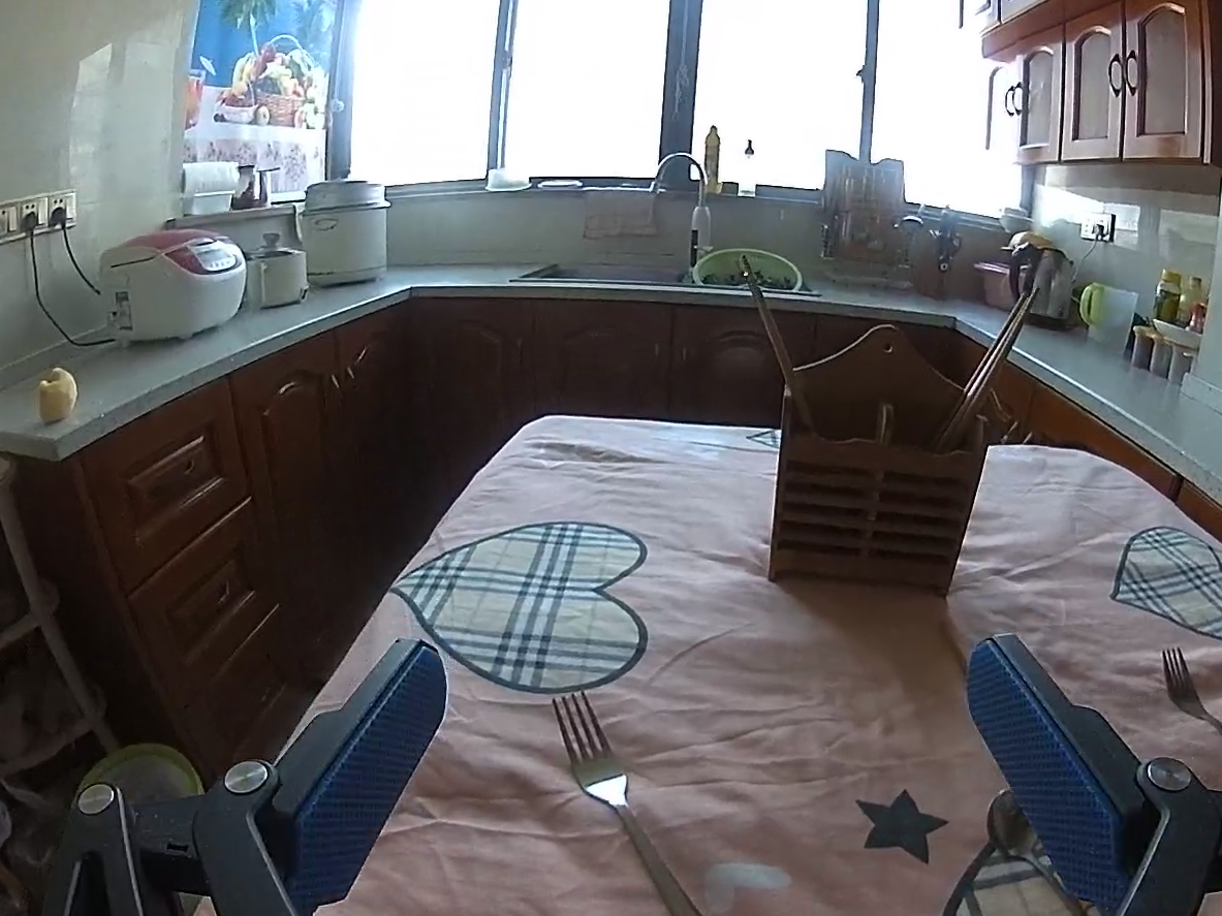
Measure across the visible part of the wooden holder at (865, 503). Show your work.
Physical size ≈ 14.5 cm
Opposite edges: (780, 448), (983, 466)
Apparent size = sqrt((983 - 780)^2 + (466 - 448)^2) = 204 px
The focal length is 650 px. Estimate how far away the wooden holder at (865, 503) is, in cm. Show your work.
Distance = focal length * physical size / apparent size = 650 * 14.5 / 204 = 46.2 cm
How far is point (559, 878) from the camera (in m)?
0.22
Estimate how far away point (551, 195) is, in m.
2.00
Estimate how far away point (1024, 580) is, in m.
0.42
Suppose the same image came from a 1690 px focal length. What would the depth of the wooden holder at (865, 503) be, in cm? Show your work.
Distance = focal length * physical size / apparent size = 1690 * 14.5 / 204 = 120.1 cm
